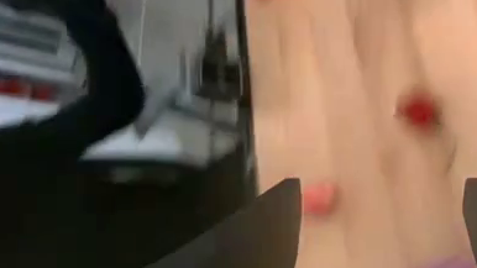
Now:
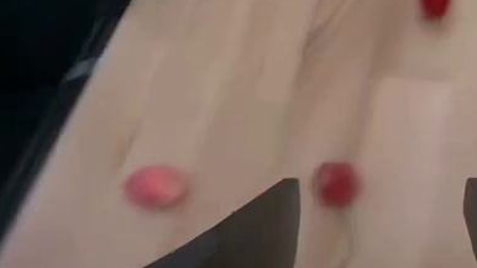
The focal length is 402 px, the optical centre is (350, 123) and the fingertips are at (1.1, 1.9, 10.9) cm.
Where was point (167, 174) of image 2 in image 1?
[321, 189]
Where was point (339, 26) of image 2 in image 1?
[367, 9]
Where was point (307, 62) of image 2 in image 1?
[361, 52]
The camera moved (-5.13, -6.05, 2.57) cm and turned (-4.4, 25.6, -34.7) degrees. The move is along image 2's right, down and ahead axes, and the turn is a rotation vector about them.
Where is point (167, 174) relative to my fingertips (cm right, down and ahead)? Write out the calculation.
Match in image 1: (321, 189)
Lens distortion: small
With the camera's turn undone = (321, 189) rotated by (4.4, -25.6, 34.7) degrees = (103, 75)
Disparity in y = 75 - 174 = -99 px
Pixels from centre = 75 - 123 = -48 px
Depth = (focal length * move down - pixels from centre * move ahead) / disparity = (402 * (-6.05) - (-48) * 2.57) / (-99) = (-2432.1 - (-123.36)) / (-99) = -2308.74 / (-99) = 23.3 cm
Right of the camera = (x - centre x) * depth / focal length = (167 - 350) * 23.3 / 402 = -10.6 cm
Down from the camera = (y - centre y) * depth / focal length = (174 - 123) * 23.3 / 402 = 3.0 cm
From the fingertips = (right, down, depth) - fingertips = (-10.6, 3.0, 23.3) - (1.1, 1.9, 10.9) = (-11.7, 1.1, 12.4) cm
Between the fingers? no
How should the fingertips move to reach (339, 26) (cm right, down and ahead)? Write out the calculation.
Match in image 1: (367, 9)
Lens distortion: small
With the camera's turn undone = (367, 9) rotated by (4.4, -25.6, 34.7) degrees = (268, -53)
Disparity in y = -53 - 26 = -79 px
Pixels from centre = -53 - 123 = -176 px
Depth = (focal length * move down - pixels from centre * move ahead) / disparity = (402 * (-6.05) - (-176) * 2.57) / (-79) = (-2432.1 - (-452.32)) / (-79) = -1979.78 / (-79) = 25.1 cm
Right of the camera = (x - centre x) * depth / focal length = (339 - 350) * 25.1 / 402 = -0.7 cm
Down from the camera = (y - centre y) * depth / focal length = (26 - 123) * 25.1 / 402 = -6.1 cm
From the fingertips = (right, down, depth) - fingertips = (-0.7, -6.1, 25.1) - (1.1, 1.9, 10.9) = (-1.8, -8.0, 14.2) cm
Between the fingers? no
